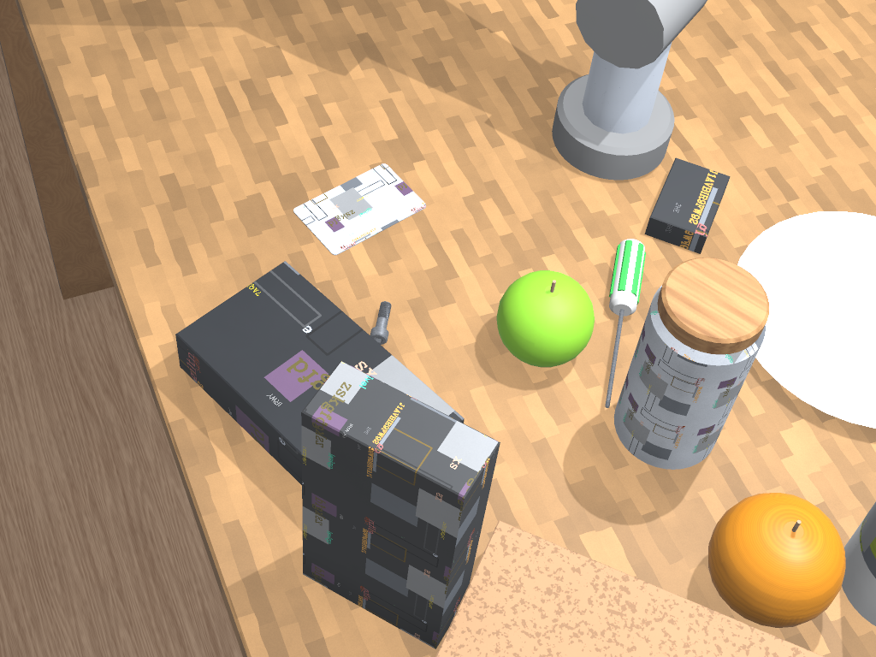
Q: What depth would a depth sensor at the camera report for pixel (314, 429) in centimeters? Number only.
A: 66.1
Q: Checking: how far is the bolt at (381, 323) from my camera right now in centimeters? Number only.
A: 90.6
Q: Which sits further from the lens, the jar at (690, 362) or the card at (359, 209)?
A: card
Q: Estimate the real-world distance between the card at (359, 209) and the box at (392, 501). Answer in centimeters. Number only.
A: 35.6
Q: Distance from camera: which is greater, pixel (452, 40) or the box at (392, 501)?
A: pixel (452, 40)
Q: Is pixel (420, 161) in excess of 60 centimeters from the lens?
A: yes
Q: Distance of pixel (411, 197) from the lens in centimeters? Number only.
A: 99.1
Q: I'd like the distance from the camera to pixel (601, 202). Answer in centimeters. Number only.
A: 100.4
